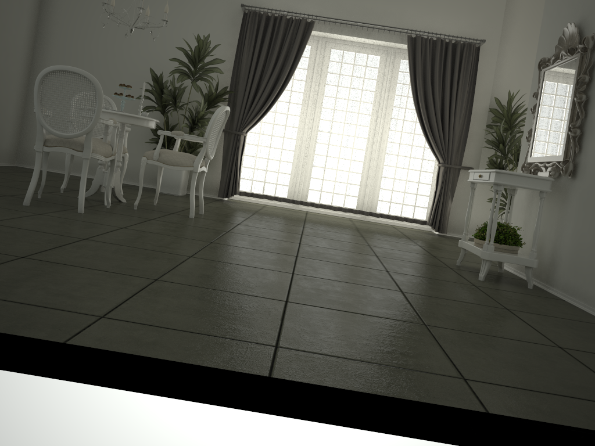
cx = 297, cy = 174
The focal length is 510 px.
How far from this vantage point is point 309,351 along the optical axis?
1687 millimetres

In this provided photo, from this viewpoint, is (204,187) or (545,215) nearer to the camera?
(545,215)

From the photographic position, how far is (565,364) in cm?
198

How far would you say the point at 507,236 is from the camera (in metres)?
3.83

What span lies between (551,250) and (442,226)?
3046 millimetres

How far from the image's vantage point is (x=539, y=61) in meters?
4.32

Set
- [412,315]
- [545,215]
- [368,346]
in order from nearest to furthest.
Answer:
[368,346], [412,315], [545,215]

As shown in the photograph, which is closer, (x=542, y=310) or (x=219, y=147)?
(x=542, y=310)

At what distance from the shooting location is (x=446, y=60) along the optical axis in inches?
267

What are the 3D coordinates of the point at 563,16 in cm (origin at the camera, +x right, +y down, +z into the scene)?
(217, -129, 418)

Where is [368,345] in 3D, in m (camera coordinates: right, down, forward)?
(0.25, 0.61, 1.83)

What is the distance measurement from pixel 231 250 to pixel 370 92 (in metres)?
4.29

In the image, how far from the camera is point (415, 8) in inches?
277

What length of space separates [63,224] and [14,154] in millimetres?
4670

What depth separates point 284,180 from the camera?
7009mm

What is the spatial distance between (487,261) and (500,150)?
10.7 feet

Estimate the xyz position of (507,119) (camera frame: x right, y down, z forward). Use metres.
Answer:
(2.83, -0.74, 6.90)

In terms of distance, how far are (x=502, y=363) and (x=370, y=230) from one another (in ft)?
13.8

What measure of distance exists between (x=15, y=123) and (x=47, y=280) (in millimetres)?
5964

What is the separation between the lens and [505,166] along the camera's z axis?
6.84 metres

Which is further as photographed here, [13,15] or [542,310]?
[13,15]

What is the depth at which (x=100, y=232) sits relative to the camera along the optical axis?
3.22 m

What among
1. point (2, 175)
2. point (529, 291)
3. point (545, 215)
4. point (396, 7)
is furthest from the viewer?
point (396, 7)
